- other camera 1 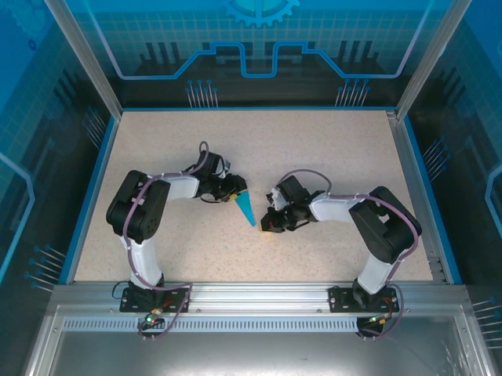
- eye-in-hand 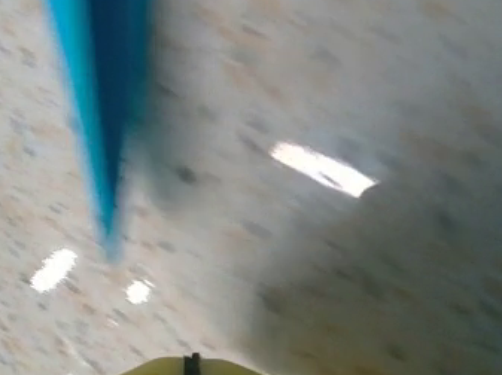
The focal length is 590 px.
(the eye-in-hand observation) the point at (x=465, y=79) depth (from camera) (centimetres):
6.7
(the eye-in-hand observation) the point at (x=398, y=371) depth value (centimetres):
8.4
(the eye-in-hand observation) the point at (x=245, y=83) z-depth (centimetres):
8.5
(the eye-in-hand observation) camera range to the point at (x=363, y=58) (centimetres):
7.3
